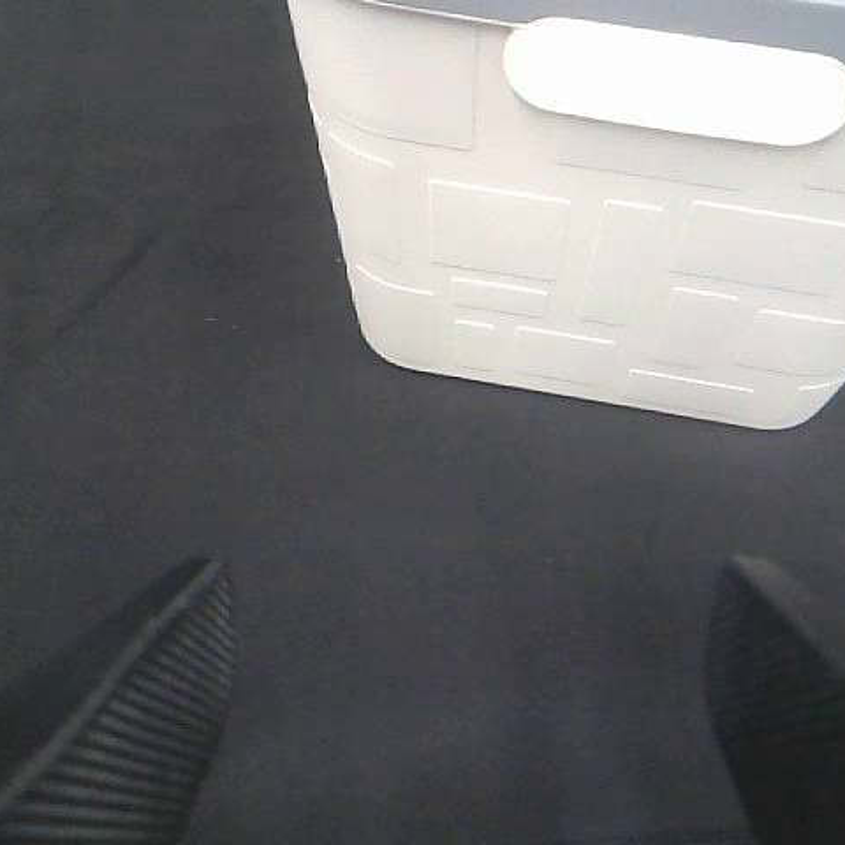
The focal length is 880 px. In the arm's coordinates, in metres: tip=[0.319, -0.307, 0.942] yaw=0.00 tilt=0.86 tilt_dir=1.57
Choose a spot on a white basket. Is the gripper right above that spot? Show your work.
White basket: at (648, 227)
Where the gripper would land: (455, 775)
Gap right in the picture ≈ 0.060 m
Gap up in the picture ≈ 0.152 m
Picture right, in the arm's axes = (cos(yaw), sin(yaw)) = (cos(0.00), sin(0.00)) = (1.000, 0.000)
Picture up, in the arm's axes = (-sin(yaw), cos(yaw)) = (0.000, 1.000)
Move = gap right × picture right + gap up × picture up = 0.060 × (1.000, 0.000) + 0.152 × (0.000, 1.000) = (0.060, 0.152) m
Target = tip + move = (0.319, -0.307) + (0.060, 0.152) = (0.379, -0.155) m
Length of the move = √(0.060² + 0.152²) = 0.163 m
Lined up (within 0.02 m)? 0.163 ≥ 0.02, so no
